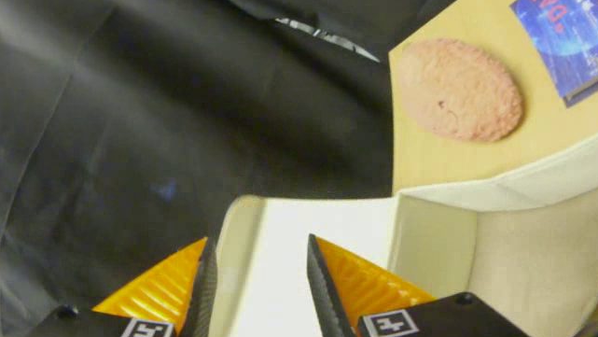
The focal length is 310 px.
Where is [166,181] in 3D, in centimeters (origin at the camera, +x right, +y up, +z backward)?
(-22.7, -3.2, -49.7)

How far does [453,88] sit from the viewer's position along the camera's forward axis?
315 mm

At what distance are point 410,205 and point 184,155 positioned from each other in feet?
1.279

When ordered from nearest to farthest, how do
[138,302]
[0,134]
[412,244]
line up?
[138,302]
[412,244]
[0,134]

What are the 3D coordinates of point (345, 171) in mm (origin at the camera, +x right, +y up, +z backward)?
(95, -8, -617)

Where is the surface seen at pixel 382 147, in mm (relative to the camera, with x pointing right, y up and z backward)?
(180, 46, -646)

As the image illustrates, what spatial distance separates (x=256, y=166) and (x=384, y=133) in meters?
0.297

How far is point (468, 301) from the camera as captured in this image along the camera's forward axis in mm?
76

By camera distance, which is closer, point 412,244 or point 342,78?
point 412,244

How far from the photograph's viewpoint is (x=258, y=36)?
1.862 feet

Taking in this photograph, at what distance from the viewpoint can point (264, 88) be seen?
57.6cm

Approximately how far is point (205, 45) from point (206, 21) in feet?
0.209

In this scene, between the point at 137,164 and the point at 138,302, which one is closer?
the point at 138,302

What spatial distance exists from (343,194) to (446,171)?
0.234 metres

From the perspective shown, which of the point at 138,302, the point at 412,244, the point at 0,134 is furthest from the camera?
the point at 0,134

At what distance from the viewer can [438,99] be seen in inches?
13.22

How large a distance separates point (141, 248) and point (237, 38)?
499 mm

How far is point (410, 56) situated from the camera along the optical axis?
14.18 inches

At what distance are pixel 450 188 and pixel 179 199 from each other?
430 mm

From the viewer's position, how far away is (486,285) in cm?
27.5

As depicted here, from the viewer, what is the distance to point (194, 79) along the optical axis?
1.745 ft

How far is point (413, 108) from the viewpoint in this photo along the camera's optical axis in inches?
15.81
